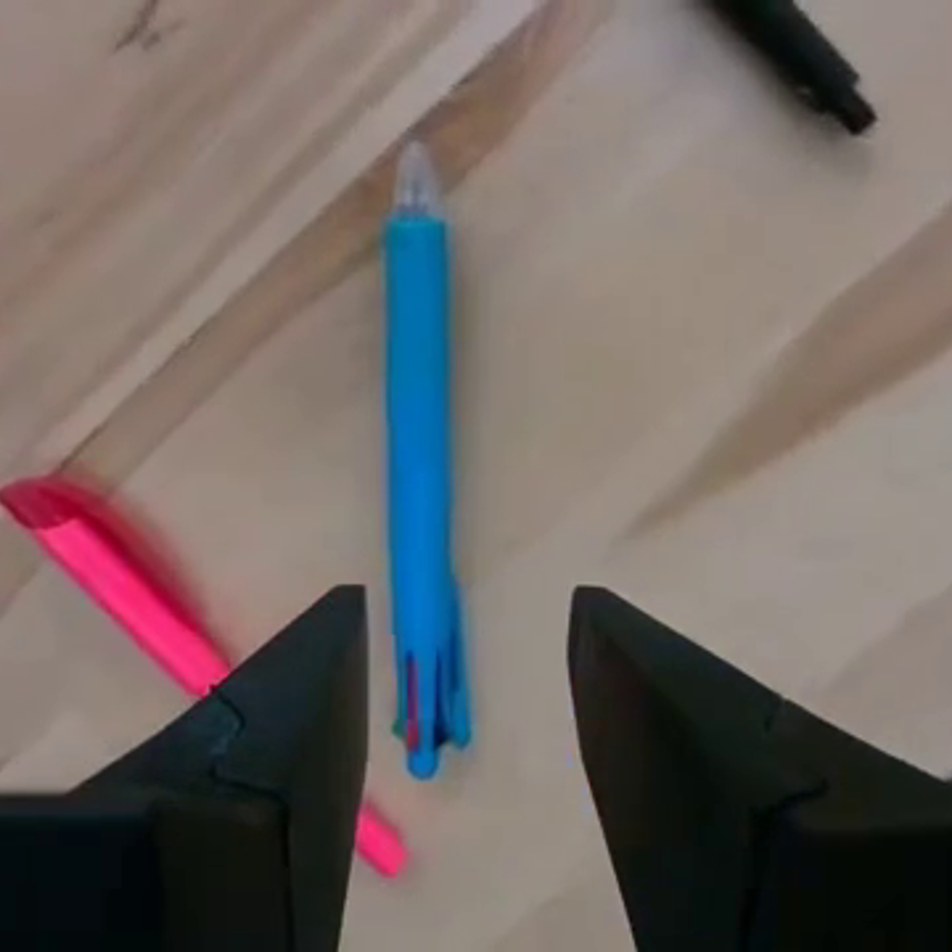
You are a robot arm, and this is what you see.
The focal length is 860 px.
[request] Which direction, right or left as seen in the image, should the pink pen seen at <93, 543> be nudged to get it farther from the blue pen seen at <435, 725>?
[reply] left
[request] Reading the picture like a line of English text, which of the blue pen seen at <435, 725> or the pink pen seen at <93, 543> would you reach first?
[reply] the pink pen
